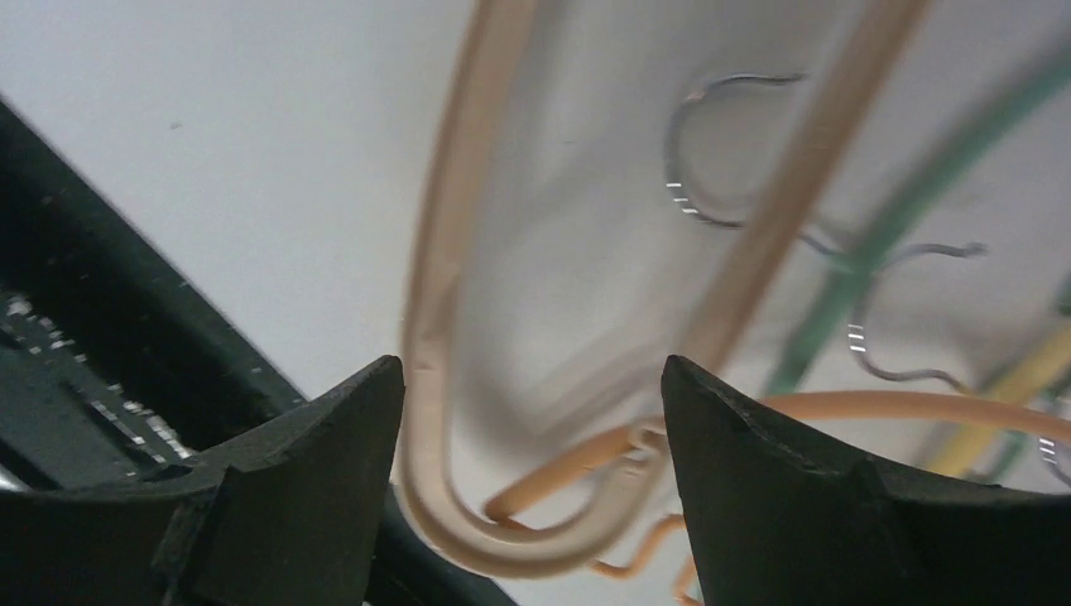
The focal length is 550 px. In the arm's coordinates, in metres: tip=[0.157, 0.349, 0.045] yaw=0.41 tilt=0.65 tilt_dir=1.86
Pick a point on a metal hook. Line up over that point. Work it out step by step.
Metal hook: at (923, 249)
Spot straight below the gripper: (524, 324)
Error right in the image ≈ 0.145 m
Error up in the image ≈ 0.024 m
Image right, in the arm's axes = (cos(yaw), sin(yaw)) = (cos(0.41), sin(0.41)) = (0.917, 0.399)
Image up, in the arm's axes = (-sin(yaw), cos(yaw)) = (-0.399, 0.917)
Move = error right * image right + error up * image up = 0.145 * (0.917, 0.399) + 0.024 * (-0.399, 0.917) = (0.123, 0.080) m
Target = tip + move = (0.157, 0.349) + (0.123, 0.080) = (0.280, 0.429) m
Length of the move = sqrt(0.123^2 + 0.080^2) = 0.147 m
Lined up before moving (within 0.02 m)? 0.147 >= 0.02, so no
